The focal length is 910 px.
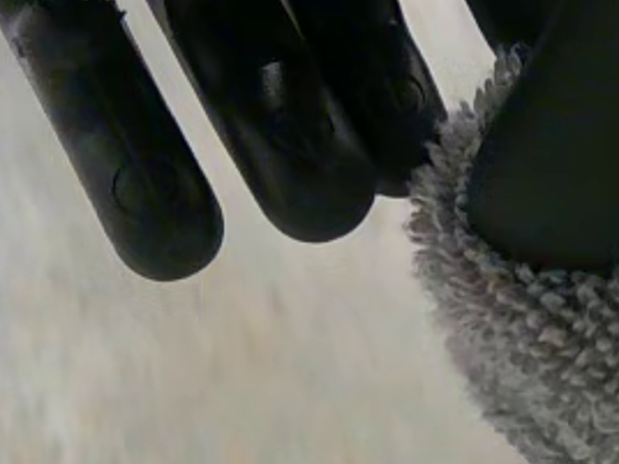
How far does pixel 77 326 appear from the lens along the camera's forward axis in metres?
0.711

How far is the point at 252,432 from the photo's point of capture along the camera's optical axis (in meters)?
0.657

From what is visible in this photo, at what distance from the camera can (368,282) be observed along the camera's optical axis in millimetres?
681

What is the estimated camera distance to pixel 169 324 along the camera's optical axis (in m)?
0.698

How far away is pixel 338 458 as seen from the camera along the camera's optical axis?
2.092 ft

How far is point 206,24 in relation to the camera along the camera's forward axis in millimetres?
132

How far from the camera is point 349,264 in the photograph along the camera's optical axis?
689mm

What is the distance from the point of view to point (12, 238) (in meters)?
0.745

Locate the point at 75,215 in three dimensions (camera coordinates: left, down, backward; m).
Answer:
(0.182, -0.012, -0.743)

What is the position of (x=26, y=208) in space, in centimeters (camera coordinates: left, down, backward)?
(22.2, -1.8, -75.2)

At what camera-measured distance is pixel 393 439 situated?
63.4cm

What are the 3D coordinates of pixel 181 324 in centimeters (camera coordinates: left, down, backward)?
(9.4, 7.0, -69.7)

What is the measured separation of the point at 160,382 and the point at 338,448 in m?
0.142
